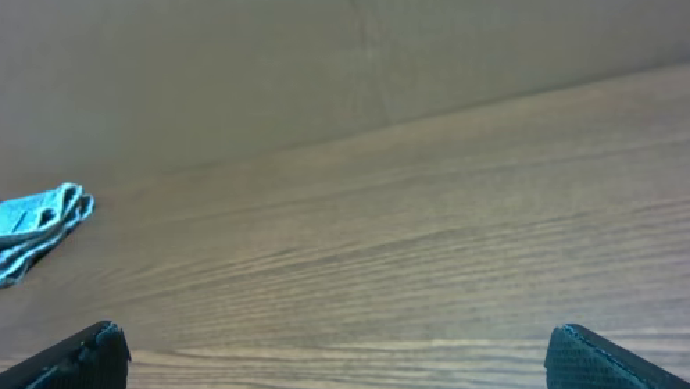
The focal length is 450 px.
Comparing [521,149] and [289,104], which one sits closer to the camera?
[521,149]

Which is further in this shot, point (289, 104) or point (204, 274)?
point (289, 104)

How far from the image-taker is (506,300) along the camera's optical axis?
31.9 centimetres

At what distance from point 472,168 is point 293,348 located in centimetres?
26.0

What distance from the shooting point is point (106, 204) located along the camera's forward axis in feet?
2.419

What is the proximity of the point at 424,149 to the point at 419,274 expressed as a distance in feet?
0.707

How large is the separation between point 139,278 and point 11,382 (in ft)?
1.571

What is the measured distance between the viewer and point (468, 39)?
1.803 feet

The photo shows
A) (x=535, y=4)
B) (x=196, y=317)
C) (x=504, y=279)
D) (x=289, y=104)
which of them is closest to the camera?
(x=504, y=279)

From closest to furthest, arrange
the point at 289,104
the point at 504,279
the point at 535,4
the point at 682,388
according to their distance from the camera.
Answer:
the point at 682,388 → the point at 504,279 → the point at 535,4 → the point at 289,104

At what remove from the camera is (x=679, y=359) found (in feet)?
0.818

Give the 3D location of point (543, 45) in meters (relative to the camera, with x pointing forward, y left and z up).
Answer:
(0.541, -0.240, 0.180)

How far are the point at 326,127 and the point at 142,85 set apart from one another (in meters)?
0.287

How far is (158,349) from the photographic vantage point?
0.392 metres

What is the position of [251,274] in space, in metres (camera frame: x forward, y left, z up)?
(0.443, 0.091, -0.078)

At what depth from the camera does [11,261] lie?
60.3cm

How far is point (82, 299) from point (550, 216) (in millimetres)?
495

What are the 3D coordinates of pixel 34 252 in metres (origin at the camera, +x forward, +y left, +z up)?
(0.624, 0.439, -0.081)

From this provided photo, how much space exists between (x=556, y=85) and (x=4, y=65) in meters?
0.812

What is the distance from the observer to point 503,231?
0.379 metres

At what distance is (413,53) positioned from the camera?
0.571 meters

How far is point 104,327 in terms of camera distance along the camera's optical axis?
3.47 inches

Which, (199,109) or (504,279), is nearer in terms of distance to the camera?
(504,279)
